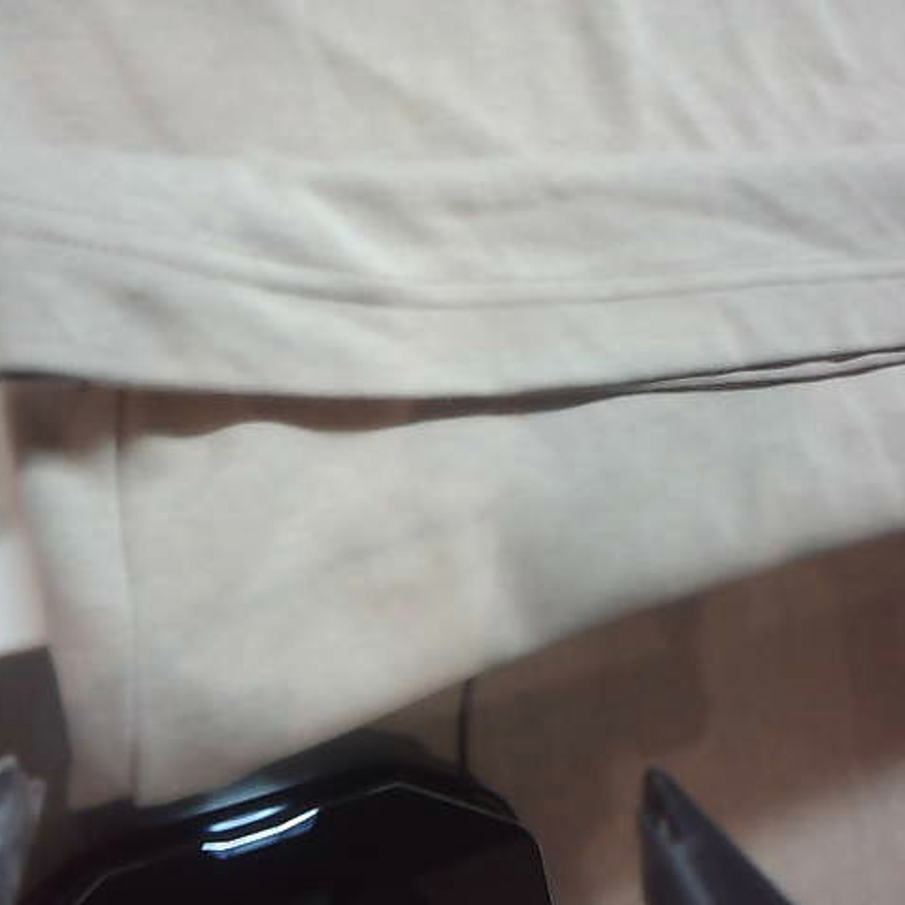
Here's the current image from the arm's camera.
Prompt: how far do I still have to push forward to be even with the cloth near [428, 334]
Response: 10.4 cm from the fingertips.

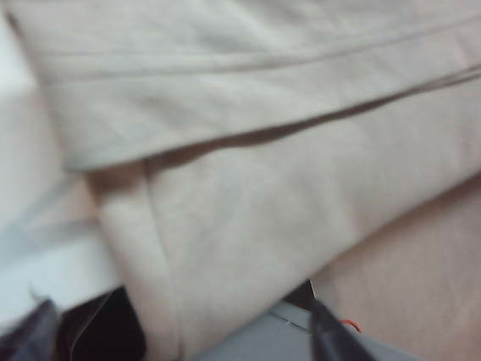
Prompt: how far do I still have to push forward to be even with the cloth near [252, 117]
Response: 5.8 cm from the fingertips.

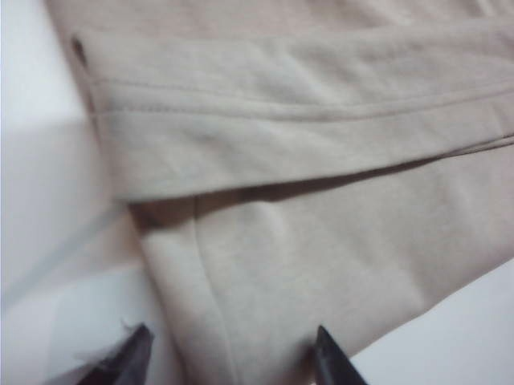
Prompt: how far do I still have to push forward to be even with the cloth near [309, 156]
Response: 5.0 cm from the fingertips.

